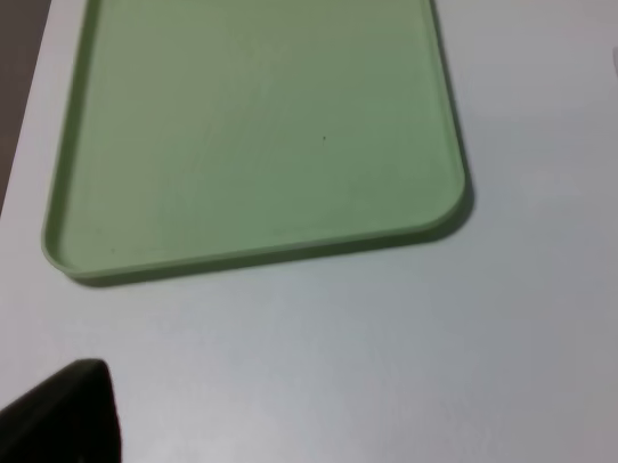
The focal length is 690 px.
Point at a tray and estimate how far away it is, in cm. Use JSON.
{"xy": [259, 116], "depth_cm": 48.0}
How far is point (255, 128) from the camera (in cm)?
47.5
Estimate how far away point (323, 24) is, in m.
0.520
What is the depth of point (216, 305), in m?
0.411
